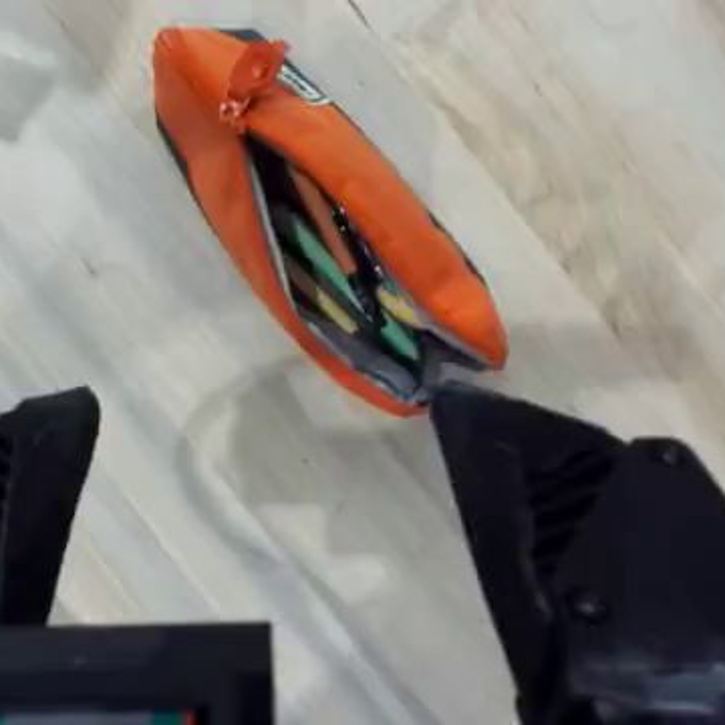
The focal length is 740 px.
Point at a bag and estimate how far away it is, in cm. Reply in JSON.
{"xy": [365, 280], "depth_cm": 38.5}
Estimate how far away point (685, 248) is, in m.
0.392
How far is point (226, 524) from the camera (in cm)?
44.1
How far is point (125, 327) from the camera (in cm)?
43.9
